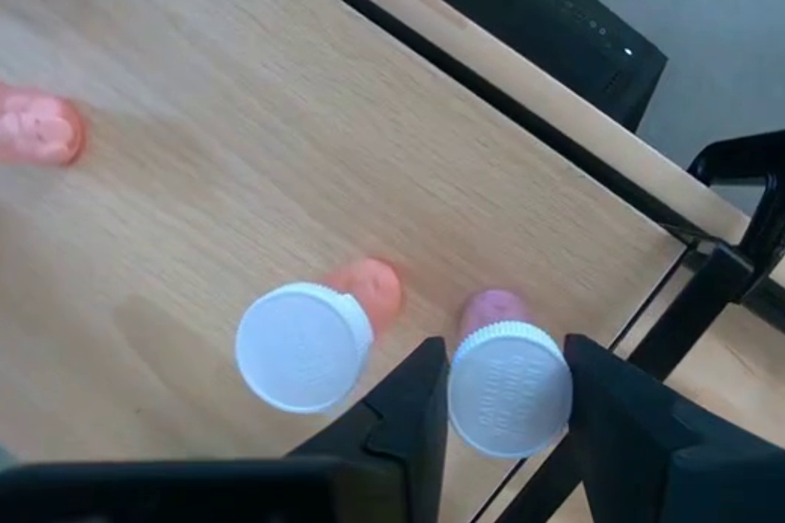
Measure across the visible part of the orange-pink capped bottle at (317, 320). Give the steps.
Physical span ≈ 2.4 cm
Edges: (298, 283), (352, 389)
Apparent span = √((352 − 298)² + (389 − 283)²) = 119 px
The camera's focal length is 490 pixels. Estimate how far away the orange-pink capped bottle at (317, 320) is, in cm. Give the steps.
Depth = focal length × physical span / apparent span = 490 × 2.4 / 119 = 9.9 cm
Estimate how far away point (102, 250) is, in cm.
16.4
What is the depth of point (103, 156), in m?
0.16
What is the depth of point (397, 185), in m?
0.16
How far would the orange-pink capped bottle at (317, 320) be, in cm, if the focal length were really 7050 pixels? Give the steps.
Depth = focal length × physical span / apparent span = 7050 × 2.4 / 119 = 142.2 cm
